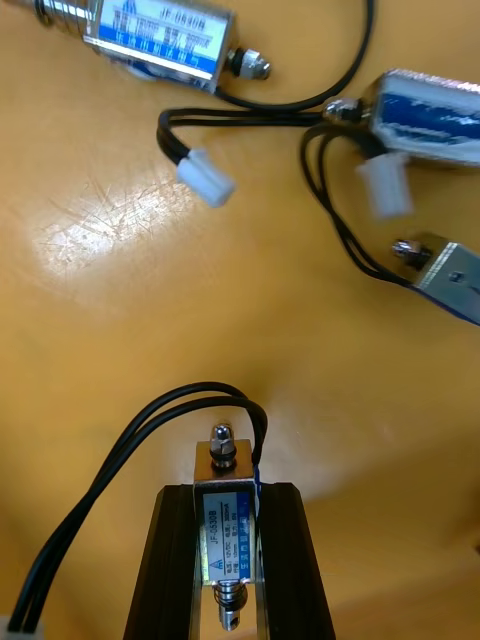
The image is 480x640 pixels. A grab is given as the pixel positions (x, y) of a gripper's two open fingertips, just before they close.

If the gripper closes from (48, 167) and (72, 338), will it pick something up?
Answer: No

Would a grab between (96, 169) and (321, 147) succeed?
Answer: Yes

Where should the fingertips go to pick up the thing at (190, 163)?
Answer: [[161, 212], [247, 119]]

